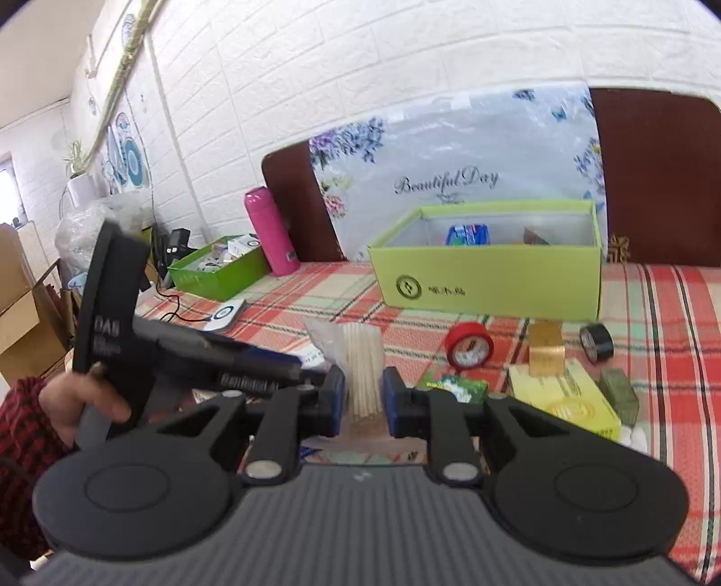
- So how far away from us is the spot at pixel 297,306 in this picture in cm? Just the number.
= 54.4
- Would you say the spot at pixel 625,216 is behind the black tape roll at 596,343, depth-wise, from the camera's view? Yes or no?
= yes
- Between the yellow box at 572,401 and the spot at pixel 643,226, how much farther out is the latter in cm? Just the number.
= 14.5
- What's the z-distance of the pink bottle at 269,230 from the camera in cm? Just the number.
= 68.0
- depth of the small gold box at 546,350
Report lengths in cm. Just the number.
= 23.4
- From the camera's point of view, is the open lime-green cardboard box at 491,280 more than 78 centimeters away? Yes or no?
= no
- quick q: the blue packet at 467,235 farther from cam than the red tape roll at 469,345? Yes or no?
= yes
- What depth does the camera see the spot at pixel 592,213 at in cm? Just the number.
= 33.3
